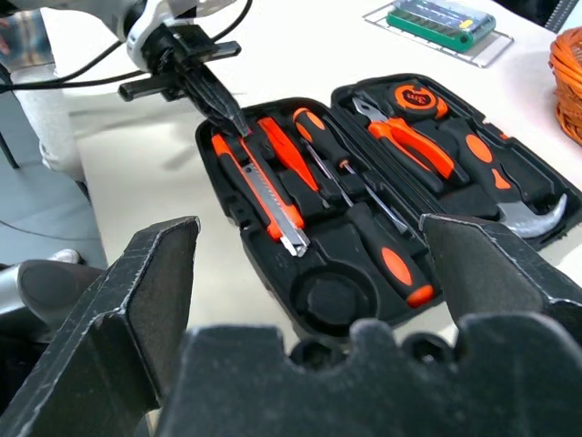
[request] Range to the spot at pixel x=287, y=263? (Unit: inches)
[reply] 10.1 in
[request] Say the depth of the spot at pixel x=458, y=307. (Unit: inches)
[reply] 3.3 in
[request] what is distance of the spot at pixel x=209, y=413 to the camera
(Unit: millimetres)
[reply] 41 mm
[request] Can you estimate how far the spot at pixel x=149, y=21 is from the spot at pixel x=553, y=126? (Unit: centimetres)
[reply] 45.3 cm
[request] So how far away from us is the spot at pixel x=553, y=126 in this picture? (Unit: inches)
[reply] 16.7 in
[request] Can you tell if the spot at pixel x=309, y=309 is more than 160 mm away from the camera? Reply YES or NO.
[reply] YES
